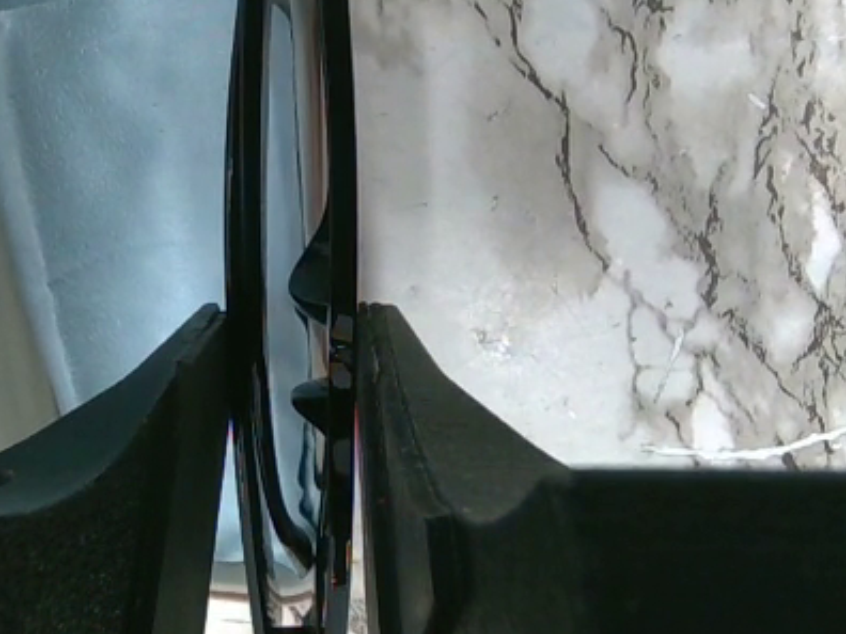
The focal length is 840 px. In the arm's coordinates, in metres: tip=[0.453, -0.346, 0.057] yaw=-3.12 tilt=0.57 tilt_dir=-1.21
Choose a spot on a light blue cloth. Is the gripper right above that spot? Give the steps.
Light blue cloth: at (88, 75)
Spot straight below the gripper: (296, 324)
Gap right in the picture ≈ -0.049 m
Gap up in the picture ≈ 0.038 m
Picture right, in the arm's axes = (cos(yaw), sin(yaw)) = (cos(-3.12), sin(-3.12)) = (-1.000, -0.022)
Picture up, in the arm's axes = (-sin(yaw), cos(yaw)) = (0.022, -1.000)
Move = gap right · picture right + gap up · picture up = -0.049 · (-1.000, -0.022) + 0.038 · (0.022, -1.000) = (0.050, -0.037) m
Goal = tip + move = (0.453, -0.346) + (0.050, -0.037) = (0.503, -0.383) m
Distance to move = √(0.050² + (-0.037)²) = 0.062 m
Lined up (within 0.02 m)? 0.062 ≥ 0.02, so no
